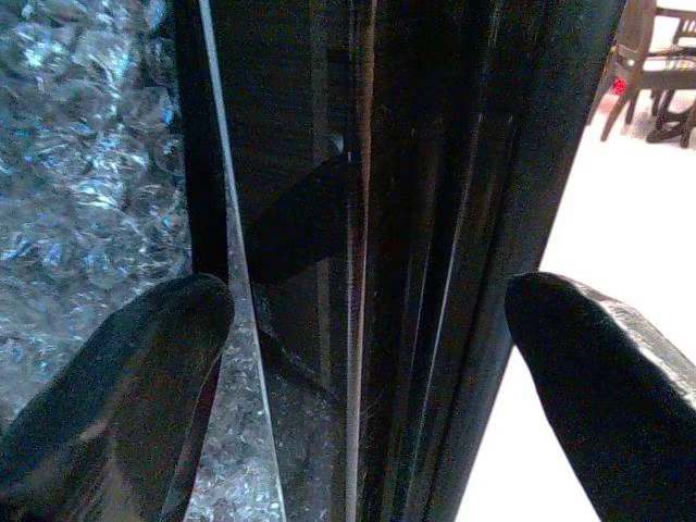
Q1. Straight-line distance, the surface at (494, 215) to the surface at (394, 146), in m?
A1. 0.033 metres

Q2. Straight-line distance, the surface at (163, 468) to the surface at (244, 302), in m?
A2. 0.047 metres

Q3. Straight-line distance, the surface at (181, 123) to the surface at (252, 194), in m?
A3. 0.020 metres

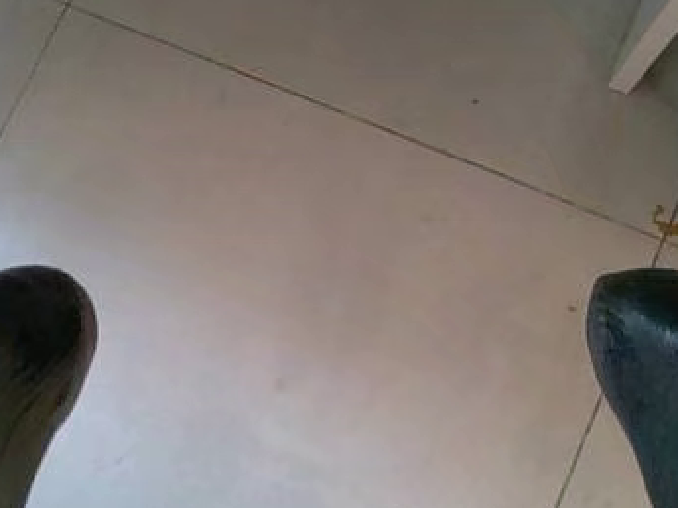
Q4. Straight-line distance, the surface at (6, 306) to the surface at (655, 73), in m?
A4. 0.674 metres

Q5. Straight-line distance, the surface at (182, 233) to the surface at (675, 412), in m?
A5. 0.645 metres

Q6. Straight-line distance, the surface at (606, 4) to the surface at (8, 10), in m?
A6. 0.570 metres

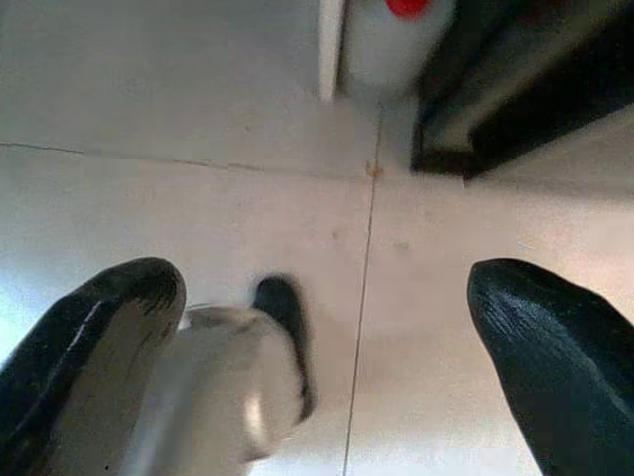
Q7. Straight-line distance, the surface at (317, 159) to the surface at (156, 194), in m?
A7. 0.240 metres

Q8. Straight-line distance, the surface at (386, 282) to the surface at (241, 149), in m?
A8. 0.280 metres

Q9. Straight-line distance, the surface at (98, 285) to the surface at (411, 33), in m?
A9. 0.455 metres

